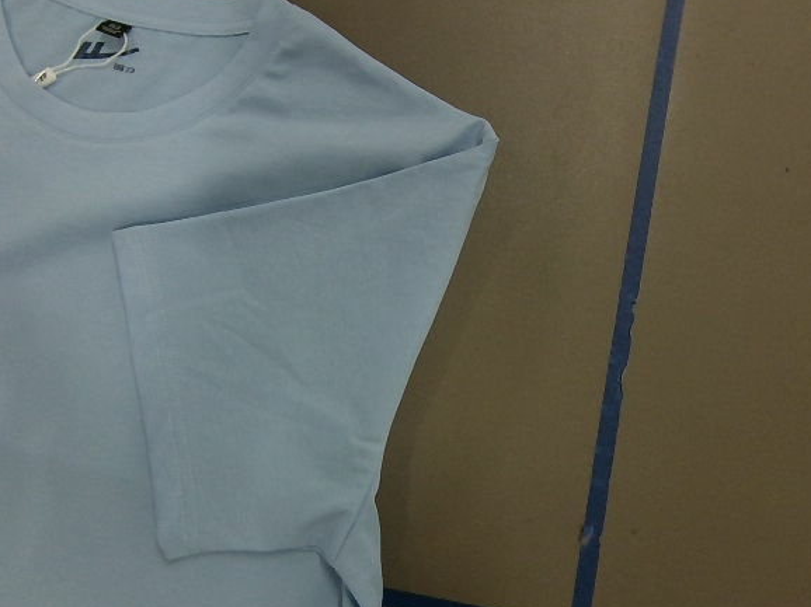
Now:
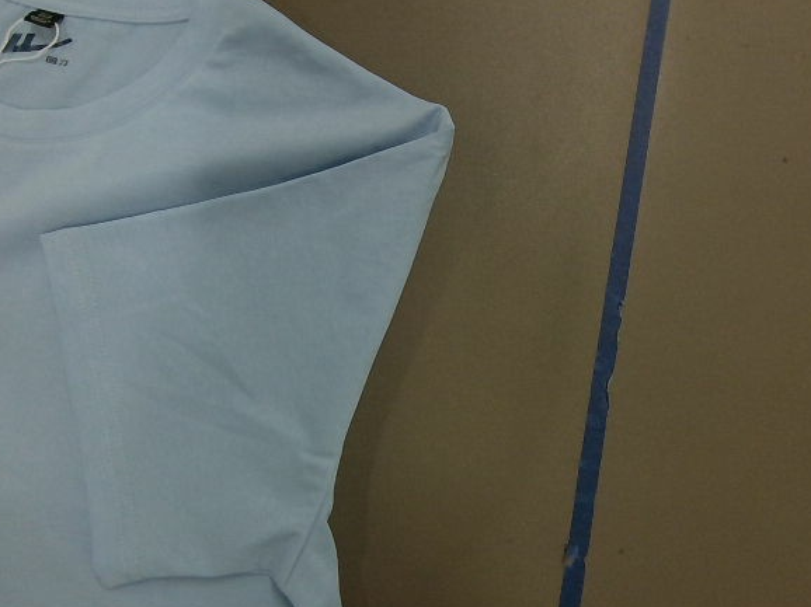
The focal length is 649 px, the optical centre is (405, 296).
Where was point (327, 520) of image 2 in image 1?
[374, 500]
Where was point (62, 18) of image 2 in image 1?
[130, 29]
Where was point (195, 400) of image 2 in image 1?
[253, 387]
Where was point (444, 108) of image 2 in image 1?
[486, 122]
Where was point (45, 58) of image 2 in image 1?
[113, 65]
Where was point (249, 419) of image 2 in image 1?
[302, 406]
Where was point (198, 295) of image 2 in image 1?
[256, 290]
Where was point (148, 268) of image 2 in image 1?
[209, 264]
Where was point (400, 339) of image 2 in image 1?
[442, 335]
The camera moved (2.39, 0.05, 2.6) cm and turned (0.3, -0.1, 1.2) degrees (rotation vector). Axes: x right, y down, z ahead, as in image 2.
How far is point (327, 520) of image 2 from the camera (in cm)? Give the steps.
Same point in image 1: (374, 500)
Lens distortion: small
Corrected for the turn = (374, 500) rotated by (-0.3, 0.1, -1.2) degrees = (379, 504)
Shift in x = 379 - 327 = 52 px
Pixels from centre = 379 - 405 = -26 px
Depth = (focal length * move right - pixels from centre * move ahead) / shift = (649 * 2.39 - (-26) * 2.6) / 52 = (1551.11 - (-67.6)) / 52 = 1618.71 / 52 = 31.1 cm
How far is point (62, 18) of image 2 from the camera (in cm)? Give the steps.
Same point in image 1: (130, 29)
Lens distortion: small
Corrected for the turn = (130, 29) rotated by (-0.3, 0.1, -1.2) degrees = (126, 39)
Shift in x = 126 - 62 = 64 px
Pixels from centre = 126 - 405 = -279 px
Depth = (focal length * move right - pixels from centre * move ahead) / shift = (649 * 2.39 - (-279) * 2.6) / 64 = (1551.11 - (-725.4)) / 64 = 2276.51 / 64 = 35.6 cm
